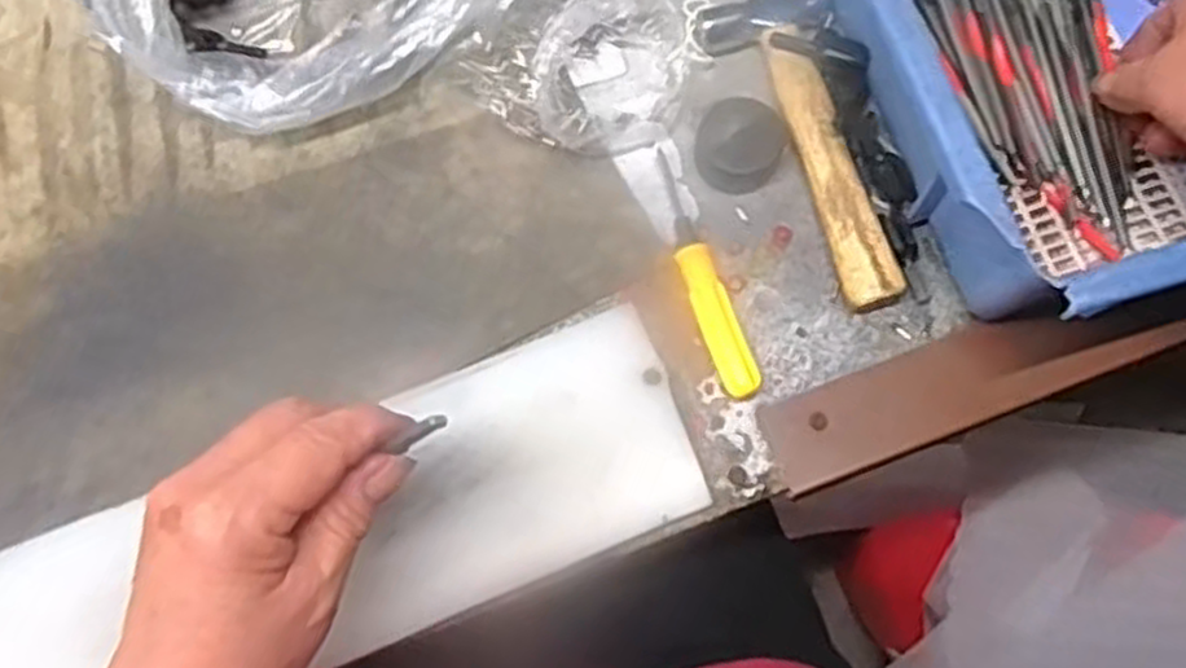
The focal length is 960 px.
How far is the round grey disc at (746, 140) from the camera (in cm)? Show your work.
Edge pixels: (740, 96), (740, 194)
Actual size across the line of sight ≈ 4.4 cm
Apparent size = 194 − 96 = 98 px
Depth = focal length × actual size ÷ apparent size = 960 × 4.4 ÷ 98 = 43.1 cm
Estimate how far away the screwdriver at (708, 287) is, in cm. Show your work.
Edge pixels: (656, 148), (754, 395)
Actual size across the line of sight ≈ 11.7 cm
Apparent size = √((754 − 656)² + (395 − 148)²) = 266 px
Depth = focal length × actual size ÷ apparent size = 960 × 11.7 ÷ 266 = 42.2 cm
